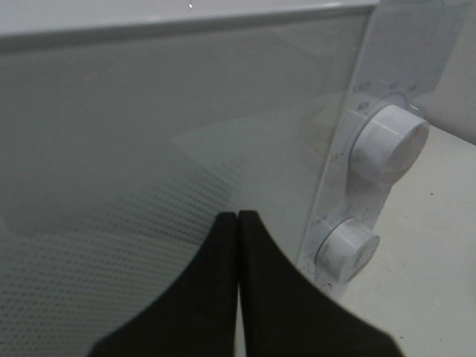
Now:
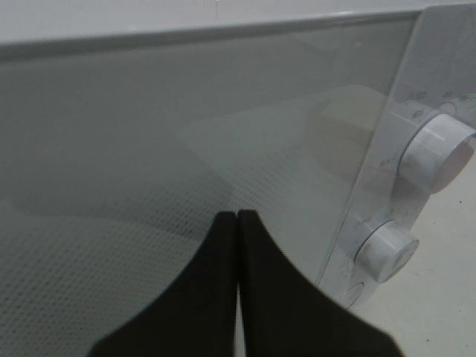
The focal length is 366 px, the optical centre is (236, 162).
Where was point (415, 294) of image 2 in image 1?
[388, 290]
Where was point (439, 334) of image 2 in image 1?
[412, 330]
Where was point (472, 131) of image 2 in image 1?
[420, 120]
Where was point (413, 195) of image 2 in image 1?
[372, 190]
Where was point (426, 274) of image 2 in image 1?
[398, 269]
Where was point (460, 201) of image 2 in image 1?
[431, 194]
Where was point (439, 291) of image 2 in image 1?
[412, 286]
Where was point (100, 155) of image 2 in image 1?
out of view
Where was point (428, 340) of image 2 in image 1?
[401, 337]
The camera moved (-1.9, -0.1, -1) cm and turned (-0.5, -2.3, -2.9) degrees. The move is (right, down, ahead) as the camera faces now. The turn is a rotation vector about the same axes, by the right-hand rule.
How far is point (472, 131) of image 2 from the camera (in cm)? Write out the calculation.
Same point in image 1: (420, 120)
Lens distortion: small
Without the rotation = (420, 120) rotated by (0.5, 2.3, 2.9) degrees = (441, 126)
Shift in x = 441 − 472 = -31 px
Pixels from centre = 441 − 236 = 205 px
Depth = (focal length × move right − pixels from centre × move ahead) / shift = (366 × (-1.9) − 205 × (-1)) / (-31) = (-695.4 − (-205)) / (-31) = -490.4 / (-31) = 15.8 cm
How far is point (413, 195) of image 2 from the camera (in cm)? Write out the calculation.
Same point in image 1: (372, 190)
Lens distortion: small
Without the rotation = (372, 190) rotated by (0.5, 2.3, 2.9) degrees = (387, 195)
Shift in x = 387 − 413 = -26 px
Pixels from centre = 387 − 236 = 151 px
Depth = (focal length × move right − pixels from centre × move ahead) / shift = (366 × (-1.9) − 151 × (-1)) / (-26) = (-695.4 − (-151)) / (-26) = -544.4 / (-26) = 20.9 cm
